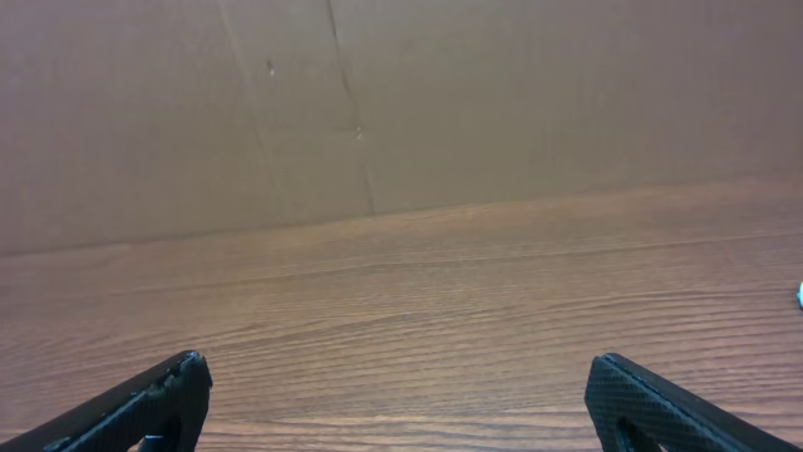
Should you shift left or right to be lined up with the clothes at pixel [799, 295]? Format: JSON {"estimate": "right"}
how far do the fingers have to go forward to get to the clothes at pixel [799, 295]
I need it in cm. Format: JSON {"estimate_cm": 21.9}
